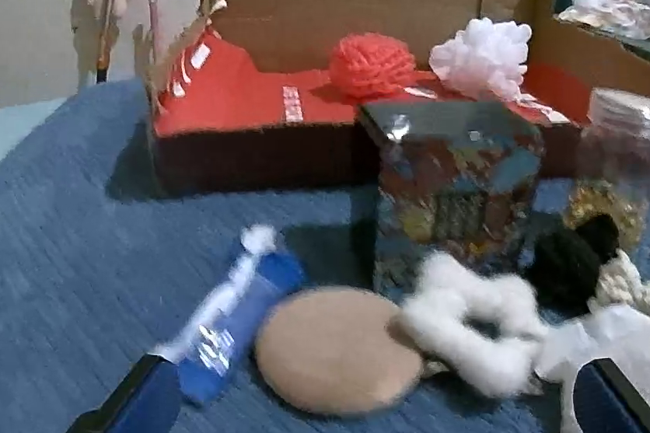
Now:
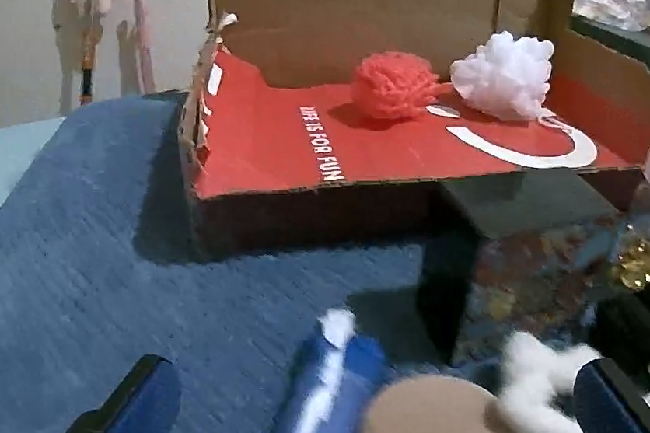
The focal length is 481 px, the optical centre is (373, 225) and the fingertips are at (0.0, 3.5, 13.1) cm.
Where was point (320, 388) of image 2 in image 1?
[227, 285]
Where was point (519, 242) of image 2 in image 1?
[426, 150]
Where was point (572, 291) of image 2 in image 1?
[500, 220]
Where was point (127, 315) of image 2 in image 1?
[82, 236]
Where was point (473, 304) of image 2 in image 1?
[383, 214]
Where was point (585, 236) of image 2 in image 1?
[502, 153]
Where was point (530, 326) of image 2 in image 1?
[454, 251]
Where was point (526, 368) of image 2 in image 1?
[438, 283]
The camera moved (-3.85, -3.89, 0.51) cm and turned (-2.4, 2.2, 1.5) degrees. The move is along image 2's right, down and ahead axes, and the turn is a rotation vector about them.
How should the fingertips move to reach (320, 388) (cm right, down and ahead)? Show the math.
In image 1: (227, 285)
Lens distortion: small
With the camera's turn undone = (227, 285) rotated by (2.4, -2.2, -1.5) degrees = (209, 269)
Parallax in y = 269 - 388 = -119 px
Pixels from centre = 269 - 225 = 44 px
Depth = (focal length × move down - pixels from centre × move ahead) / parallax = (481 × (-3.89) - 44 × 0.51) / (-119) = (-1871.09 - 22.44) / (-119) = -1893.53 / (-119) = 15.9 cm
Right of the camera ≈ -1.8 cm
Down from the camera ≈ 5.7 cm
From the fingertips = (right, down, depth) - fingertips = (-1.8, 5.7, 15.9) - (0.0, 3.5, 13.1) = (-1.8, 2.2, 2.8) cm
Between the fingers? no
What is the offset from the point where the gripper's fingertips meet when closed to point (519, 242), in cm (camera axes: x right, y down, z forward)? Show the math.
In image 1: (426, 150)
Lens distortion: small
With the camera's turn undone = (426, 150) rotated by (2.4, -2.2, -1.5) degrees = (405, 128)
Parallax in x = 405 - 519 = -114 px
Pixels from centre = 405 - 373 = 32 px
Depth = (focal length × move right - pixels from centre × move ahead) / parallax = (481 × (-3.85) - 32 × 0.51) / (-114) = (-1851.85 - 16.32) / (-114) = -1868.17 / (-114) = 16.4 cm
Right of the camera ≈ 5.2 cm
Down from the camera ≈ 0.6 cm
From the fingertips = (right, down, depth) - fingertips = (5.2, 0.6, 16.4) - (0.0, 3.5, 13.1) = (5.2, -2.9, 3.3) cm
Between the fingers? no
